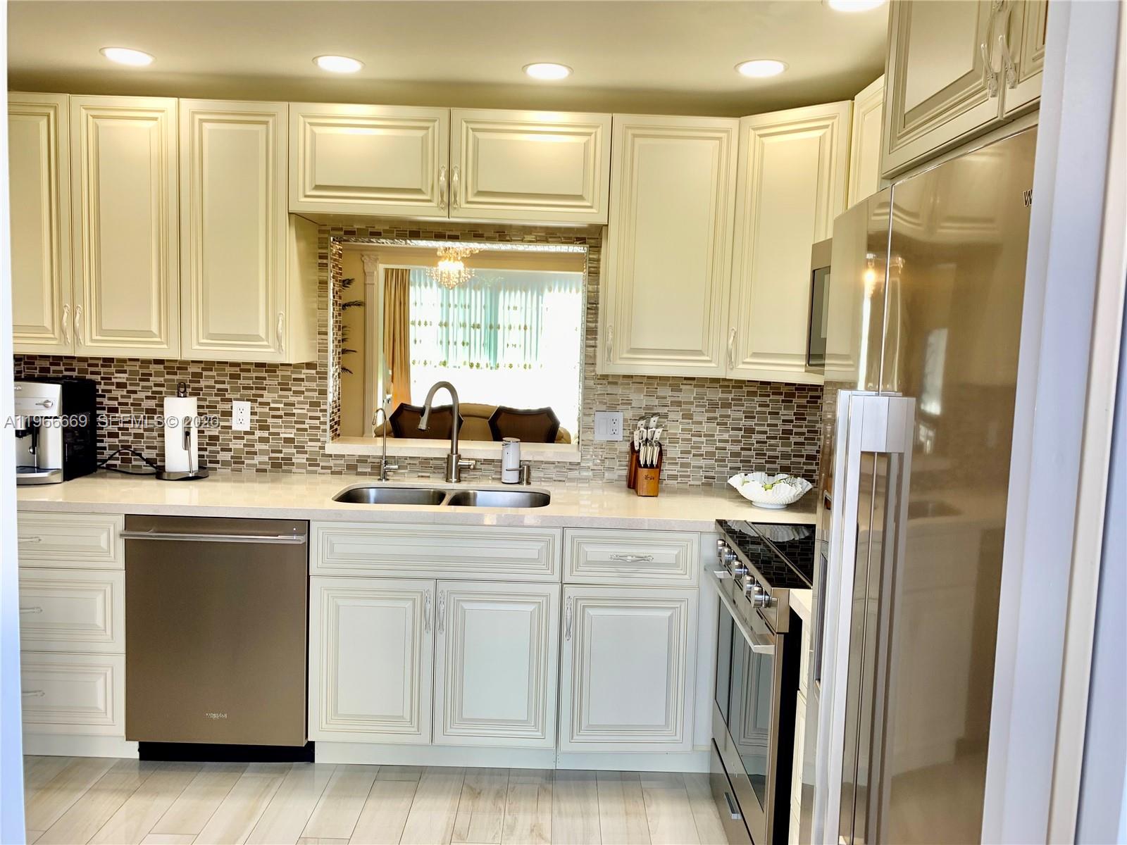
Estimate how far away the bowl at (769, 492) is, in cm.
308.0
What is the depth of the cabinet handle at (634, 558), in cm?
279.7
